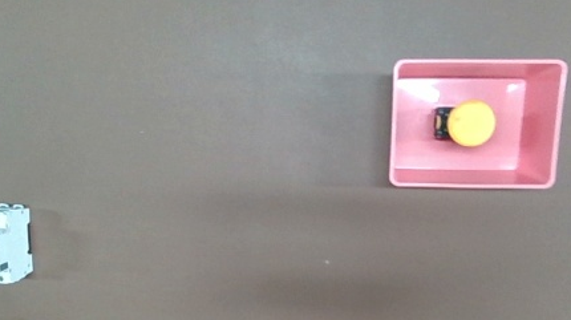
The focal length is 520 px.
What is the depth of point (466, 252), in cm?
54.1
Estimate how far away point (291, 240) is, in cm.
55.1
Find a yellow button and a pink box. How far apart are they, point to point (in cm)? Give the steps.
Yellow button: at (472, 120), depth ≈ 43.2 cm
Pink box: at (522, 89), depth ≈ 49.9 cm
Difference in the image plane ≈ 8.6 cm
Depth difference = 49.9 − 43.2 = 6.7 cm
Total distance = √(difference in the image plane² + depth difference²) = √(8.6² + 6.7²) = 10.9 cm
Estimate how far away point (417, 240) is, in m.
0.542
